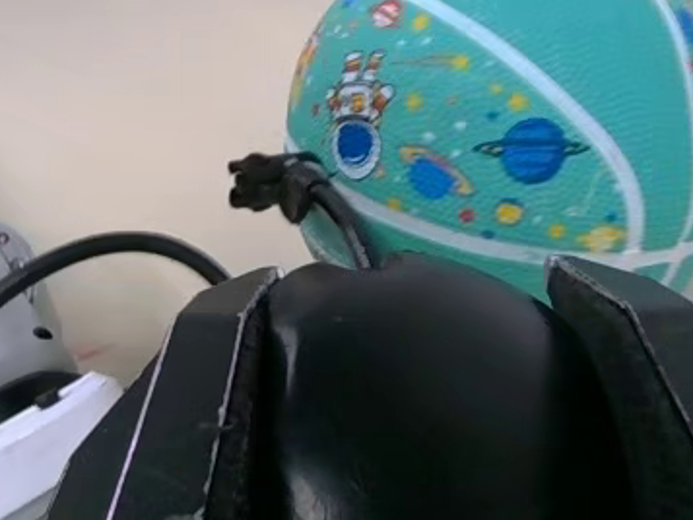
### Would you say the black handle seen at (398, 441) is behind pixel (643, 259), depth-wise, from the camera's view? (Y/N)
N

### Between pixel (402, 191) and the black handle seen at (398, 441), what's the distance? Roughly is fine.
18 cm

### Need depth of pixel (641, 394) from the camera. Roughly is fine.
7 cm

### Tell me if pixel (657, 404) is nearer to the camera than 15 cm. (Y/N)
Y

